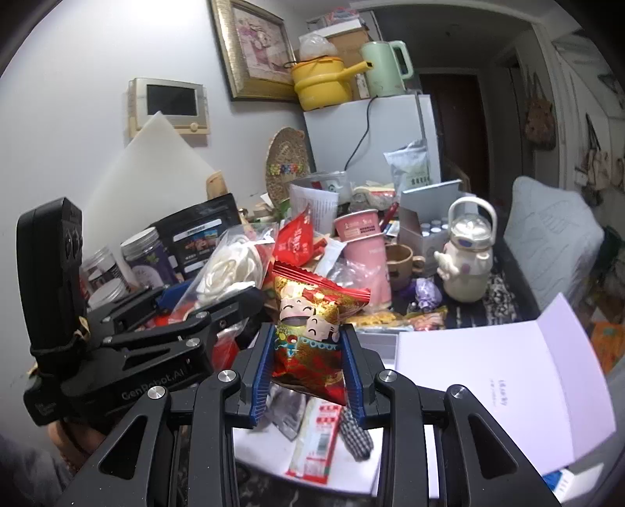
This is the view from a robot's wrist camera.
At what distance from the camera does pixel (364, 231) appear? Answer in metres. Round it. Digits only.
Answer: 0.40
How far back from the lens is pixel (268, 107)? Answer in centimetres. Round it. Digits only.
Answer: 77
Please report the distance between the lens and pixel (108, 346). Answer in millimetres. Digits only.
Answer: 93
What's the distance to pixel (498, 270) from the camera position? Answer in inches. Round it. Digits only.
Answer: 18
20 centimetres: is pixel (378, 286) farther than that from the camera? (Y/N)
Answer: Y.
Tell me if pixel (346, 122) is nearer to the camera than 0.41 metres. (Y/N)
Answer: N.
